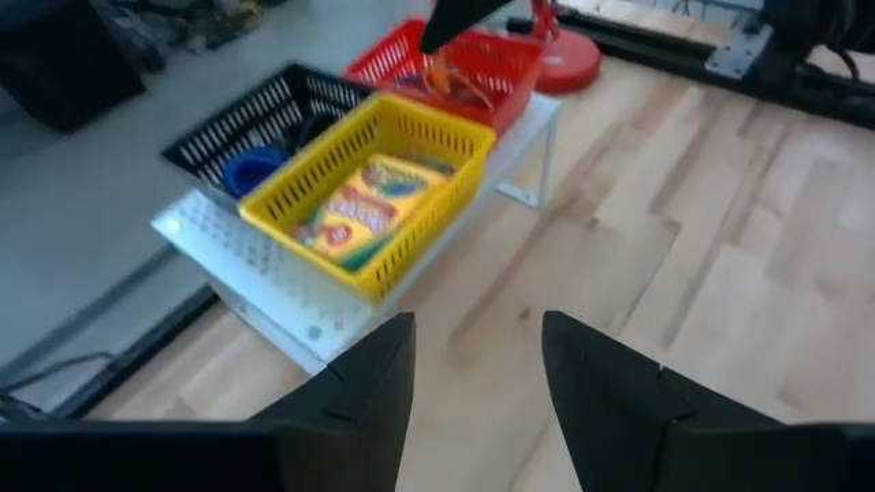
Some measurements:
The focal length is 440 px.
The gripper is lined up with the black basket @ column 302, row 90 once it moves 14.3 centimeters to the left and 5.5 centimeters up.
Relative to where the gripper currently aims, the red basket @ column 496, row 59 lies 4.0 centimeters to the right and 8.2 centimeters up.
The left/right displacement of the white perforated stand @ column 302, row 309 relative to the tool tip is 10.7 centimeters to the left.
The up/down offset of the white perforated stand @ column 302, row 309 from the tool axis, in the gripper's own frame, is 8.8 centimeters down.
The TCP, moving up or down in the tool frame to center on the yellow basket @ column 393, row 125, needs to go 2.8 centimeters up.
